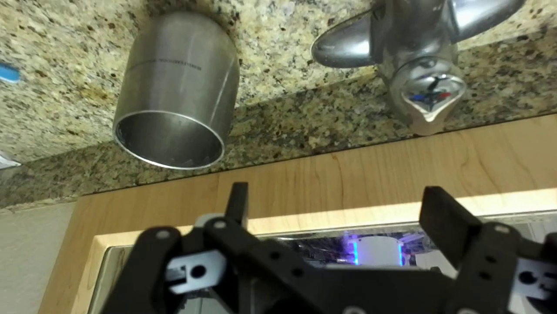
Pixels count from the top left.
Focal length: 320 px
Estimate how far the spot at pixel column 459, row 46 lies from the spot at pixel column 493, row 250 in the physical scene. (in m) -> Looks like 0.228 m.
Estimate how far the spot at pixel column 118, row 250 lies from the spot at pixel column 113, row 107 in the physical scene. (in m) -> Looks like 0.169 m.
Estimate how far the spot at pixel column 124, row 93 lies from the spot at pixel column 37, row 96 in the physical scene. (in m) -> Looks like 0.230 m.
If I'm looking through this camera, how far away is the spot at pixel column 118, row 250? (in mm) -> 379 mm from the camera.
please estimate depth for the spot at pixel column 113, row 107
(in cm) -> Approximately 37.7 cm.
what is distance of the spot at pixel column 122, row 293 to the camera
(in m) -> Roughly 0.081 m.
